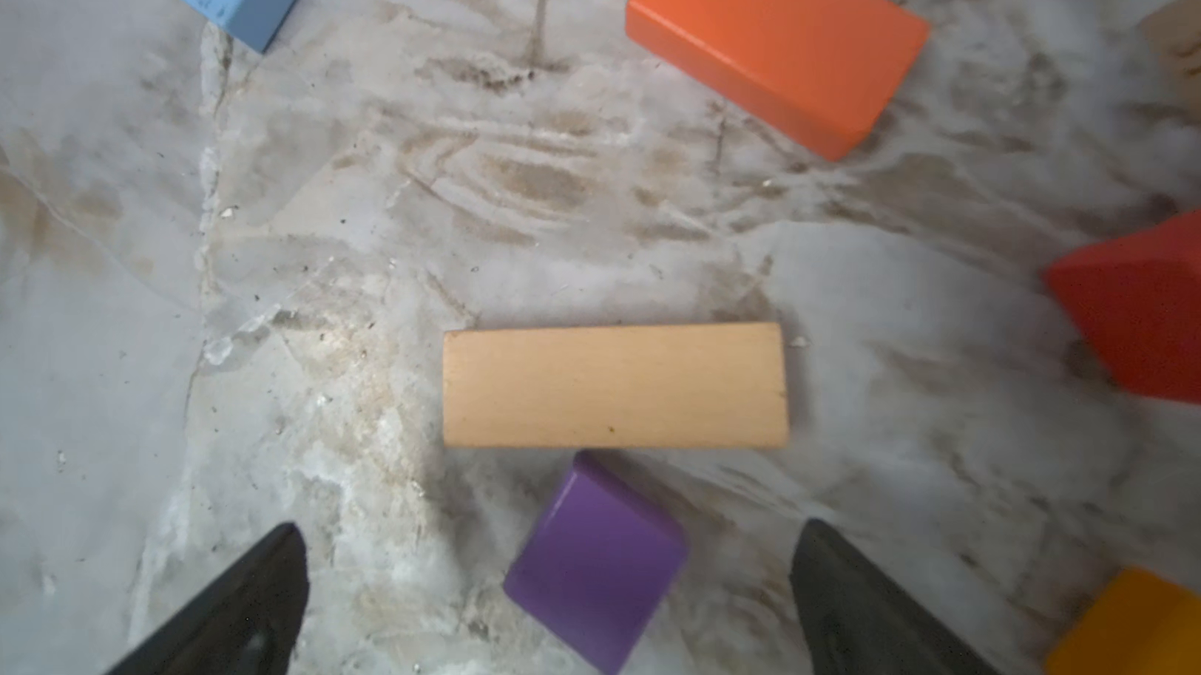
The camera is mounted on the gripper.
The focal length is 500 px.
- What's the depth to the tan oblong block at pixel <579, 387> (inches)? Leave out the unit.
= 4.4
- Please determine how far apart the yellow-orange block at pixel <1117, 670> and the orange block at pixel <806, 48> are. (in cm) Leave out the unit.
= 12.9
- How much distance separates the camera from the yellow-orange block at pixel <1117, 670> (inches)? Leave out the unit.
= 3.7
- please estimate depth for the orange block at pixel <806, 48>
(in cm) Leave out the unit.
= 10.9
